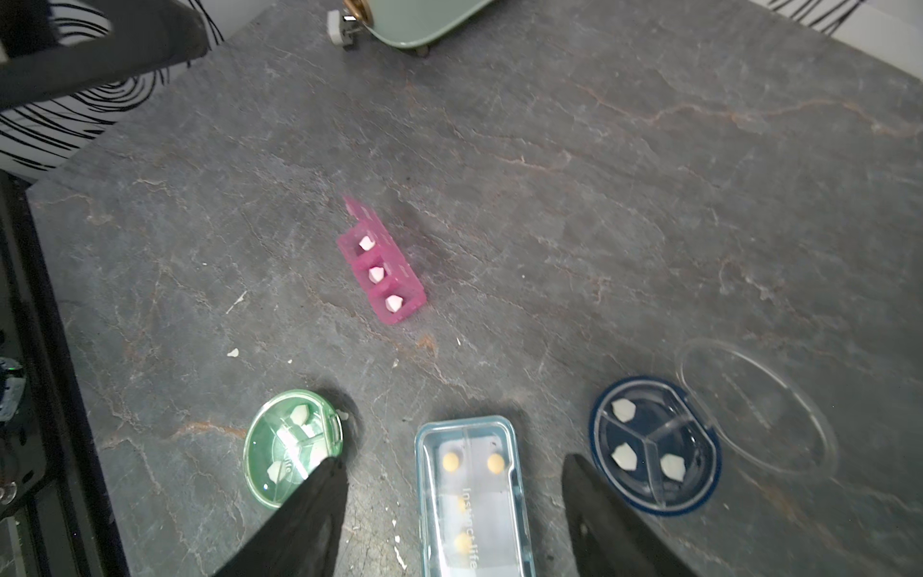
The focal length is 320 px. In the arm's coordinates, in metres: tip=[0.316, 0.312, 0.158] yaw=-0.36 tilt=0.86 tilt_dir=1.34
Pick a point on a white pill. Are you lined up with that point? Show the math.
White pill: pixel (392, 303)
Spot straight below the gripper: (482, 447)
Error right in the image: about -0.071 m
Error up in the image: about 0.098 m
Image right, in the arm's axes = (cos(yaw), sin(yaw)) = (cos(-0.36), sin(-0.36)) = (0.936, -0.352)
Image up, in the arm's axes = (-sin(yaw), cos(yaw)) = (0.352, 0.936)
Move = error right * image right + error up * image up = -0.071 * (0.936, -0.352) + 0.098 * (0.352, 0.936) = (-0.032, 0.117) m
Target = tip + move = (0.316, 0.312) + (-0.032, 0.117) = (0.284, 0.429) m
Distance to move = sqrt((-0.032)^2 + 0.117^2) = 0.121 m
Lined up (within 0.02 m)? 0.121 >= 0.02, so no
